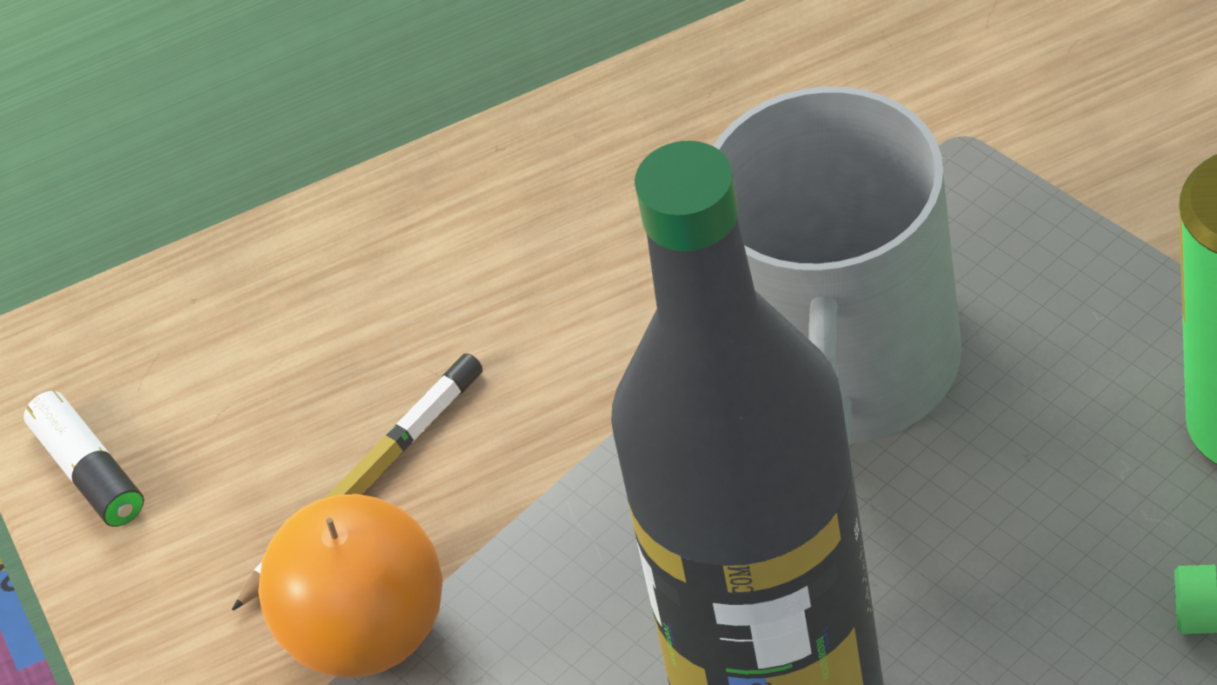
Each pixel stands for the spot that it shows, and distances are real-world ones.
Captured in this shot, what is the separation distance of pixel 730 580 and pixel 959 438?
0.226 metres

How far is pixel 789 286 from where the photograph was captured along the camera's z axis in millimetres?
1398

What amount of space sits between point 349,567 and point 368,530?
1.7 cm

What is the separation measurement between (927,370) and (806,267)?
0.090 meters

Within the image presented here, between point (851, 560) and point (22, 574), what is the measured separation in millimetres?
678

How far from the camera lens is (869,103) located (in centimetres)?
143.9

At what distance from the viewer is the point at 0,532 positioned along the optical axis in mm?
1831

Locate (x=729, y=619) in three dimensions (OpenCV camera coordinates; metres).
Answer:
(0.041, 0.093, 1.280)

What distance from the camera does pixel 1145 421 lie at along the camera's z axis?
145.6 centimetres

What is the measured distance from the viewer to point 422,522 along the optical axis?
147.3 cm

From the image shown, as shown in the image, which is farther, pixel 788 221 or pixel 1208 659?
pixel 788 221

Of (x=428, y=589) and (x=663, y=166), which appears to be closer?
(x=663, y=166)

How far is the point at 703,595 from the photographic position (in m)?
1.273

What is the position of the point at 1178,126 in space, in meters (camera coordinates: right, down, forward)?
(0.231, -0.088, 1.546)

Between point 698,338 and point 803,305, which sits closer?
point 698,338

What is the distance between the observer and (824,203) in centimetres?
149.1

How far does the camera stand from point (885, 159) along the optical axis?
1.461 metres
